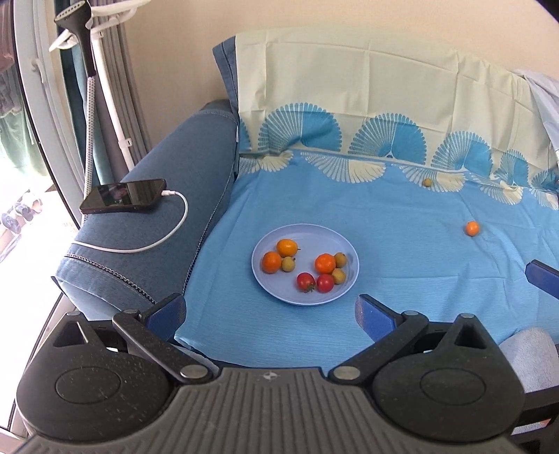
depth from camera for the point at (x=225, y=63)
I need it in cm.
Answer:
65.7 centimetres
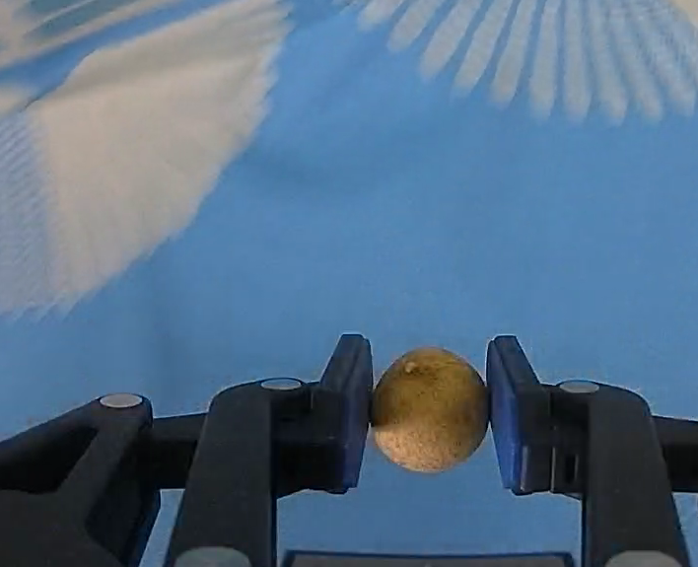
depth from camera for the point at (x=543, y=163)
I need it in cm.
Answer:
26.0 centimetres
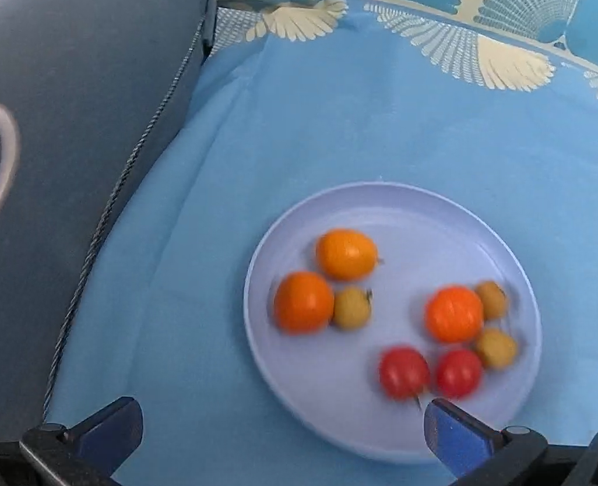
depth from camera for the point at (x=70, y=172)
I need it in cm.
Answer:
22.4 centimetres
